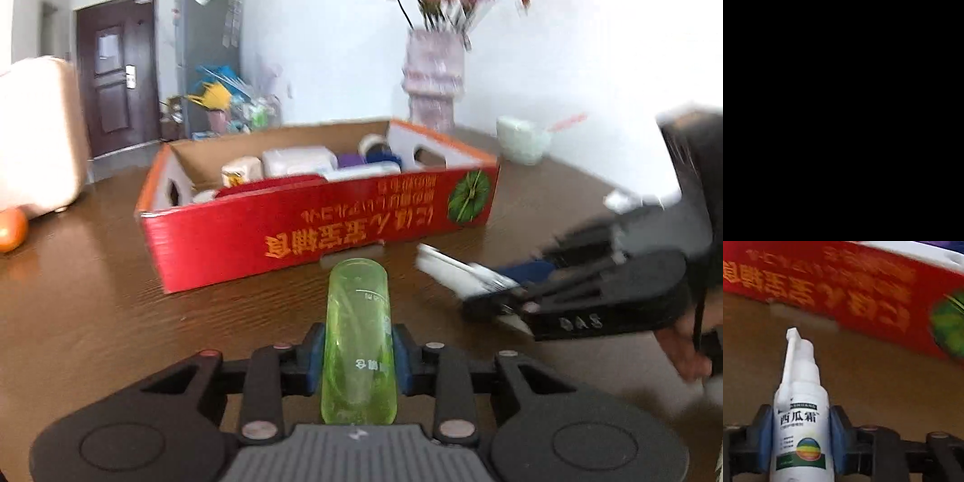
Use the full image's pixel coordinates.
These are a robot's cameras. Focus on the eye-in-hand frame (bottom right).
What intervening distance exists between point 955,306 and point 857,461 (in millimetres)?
136

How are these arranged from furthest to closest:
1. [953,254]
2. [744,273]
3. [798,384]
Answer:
[953,254] → [744,273] → [798,384]

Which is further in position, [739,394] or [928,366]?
[928,366]

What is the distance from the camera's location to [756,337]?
0.226m

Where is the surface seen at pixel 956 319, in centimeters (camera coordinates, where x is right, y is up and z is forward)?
(7.4, 2.6, 19.9)

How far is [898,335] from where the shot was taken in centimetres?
22.8

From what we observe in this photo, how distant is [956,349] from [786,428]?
0.463 ft

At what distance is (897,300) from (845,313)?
0.043 meters

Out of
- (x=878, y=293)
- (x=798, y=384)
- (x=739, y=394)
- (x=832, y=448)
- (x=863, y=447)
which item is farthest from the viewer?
(x=878, y=293)

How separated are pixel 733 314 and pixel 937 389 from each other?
16.5 centimetres

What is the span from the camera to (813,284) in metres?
0.224

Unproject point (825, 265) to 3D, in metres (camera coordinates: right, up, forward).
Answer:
(-0.011, 0.064, 0.208)

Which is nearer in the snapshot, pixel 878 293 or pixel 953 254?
pixel 878 293

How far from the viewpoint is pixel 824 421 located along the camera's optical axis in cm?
12.7

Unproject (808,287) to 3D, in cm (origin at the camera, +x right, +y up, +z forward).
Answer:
(-2.5, 5.4, 22.7)

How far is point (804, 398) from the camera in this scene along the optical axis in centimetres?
13.1

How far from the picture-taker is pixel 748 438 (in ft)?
0.312

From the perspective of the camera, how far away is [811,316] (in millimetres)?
248

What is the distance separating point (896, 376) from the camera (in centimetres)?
21.2

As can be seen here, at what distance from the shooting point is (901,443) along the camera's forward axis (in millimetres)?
90

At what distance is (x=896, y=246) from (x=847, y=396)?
18.9 centimetres

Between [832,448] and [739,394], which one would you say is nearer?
[832,448]
